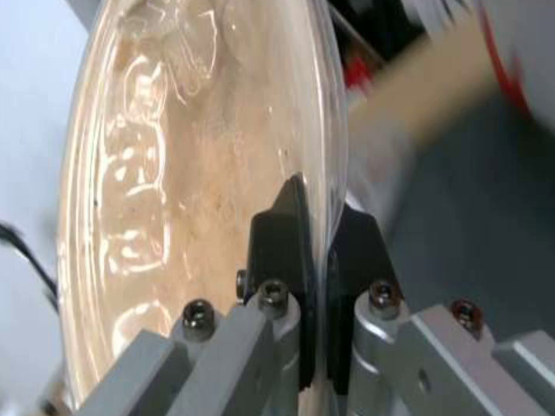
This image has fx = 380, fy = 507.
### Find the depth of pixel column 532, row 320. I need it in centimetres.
27.7cm

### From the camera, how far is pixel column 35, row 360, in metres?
1.064m

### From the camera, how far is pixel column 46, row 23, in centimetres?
72.2cm

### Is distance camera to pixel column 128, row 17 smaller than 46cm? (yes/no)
yes

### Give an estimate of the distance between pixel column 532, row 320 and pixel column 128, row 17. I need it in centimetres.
30.8cm

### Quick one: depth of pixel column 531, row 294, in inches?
11.4in

